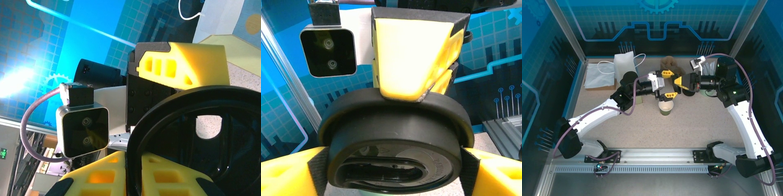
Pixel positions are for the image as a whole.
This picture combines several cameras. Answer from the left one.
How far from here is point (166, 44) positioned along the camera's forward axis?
0.328ft

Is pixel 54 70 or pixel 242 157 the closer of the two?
pixel 242 157

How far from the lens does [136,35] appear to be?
0.735 m

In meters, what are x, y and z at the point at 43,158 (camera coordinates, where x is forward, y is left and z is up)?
(0.169, 0.091, -0.063)

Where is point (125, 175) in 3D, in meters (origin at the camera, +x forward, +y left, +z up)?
(0.066, 0.002, -0.031)

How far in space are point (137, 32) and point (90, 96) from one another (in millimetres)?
656

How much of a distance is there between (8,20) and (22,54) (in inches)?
5.12

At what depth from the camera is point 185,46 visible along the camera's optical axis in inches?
3.59

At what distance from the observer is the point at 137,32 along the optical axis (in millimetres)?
730

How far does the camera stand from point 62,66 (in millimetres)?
732

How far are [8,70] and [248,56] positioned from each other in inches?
33.26

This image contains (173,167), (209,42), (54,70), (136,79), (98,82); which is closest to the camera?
(173,167)

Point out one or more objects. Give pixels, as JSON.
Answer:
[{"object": "lid", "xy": [197, 135]}]

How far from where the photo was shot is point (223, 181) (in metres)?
0.092

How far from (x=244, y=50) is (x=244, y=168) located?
276 millimetres

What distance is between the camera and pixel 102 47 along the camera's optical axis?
0.731 metres

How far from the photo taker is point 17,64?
0.695m
